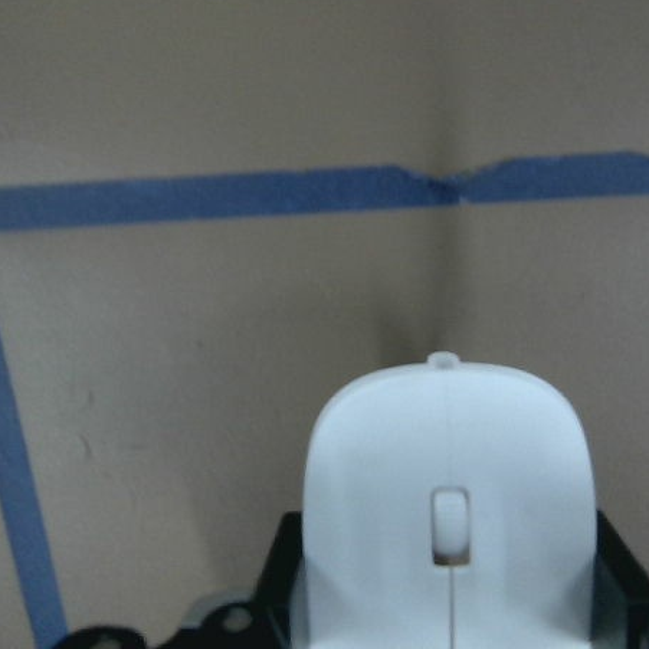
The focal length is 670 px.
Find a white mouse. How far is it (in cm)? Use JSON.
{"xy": [451, 504], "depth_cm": 12.8}
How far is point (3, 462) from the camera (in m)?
0.170
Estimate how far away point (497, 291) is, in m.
0.163
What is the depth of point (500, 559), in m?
0.129
